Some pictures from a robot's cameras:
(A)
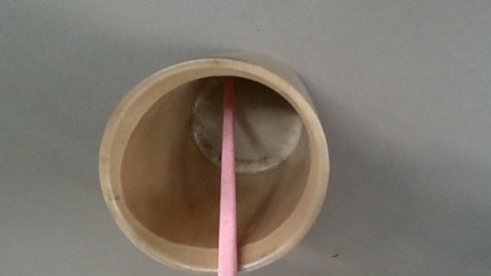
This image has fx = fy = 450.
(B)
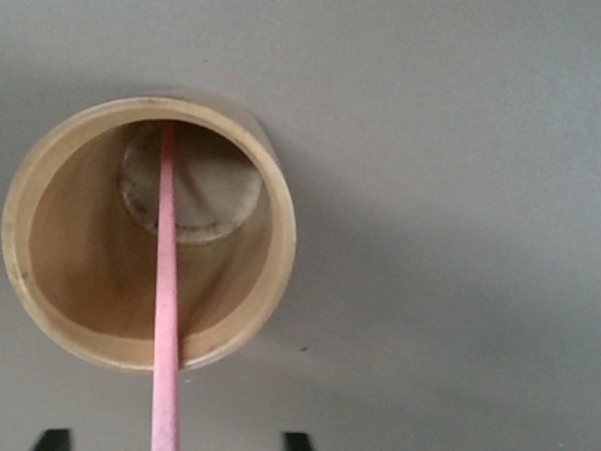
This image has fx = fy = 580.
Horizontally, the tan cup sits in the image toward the left.
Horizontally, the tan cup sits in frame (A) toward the left.
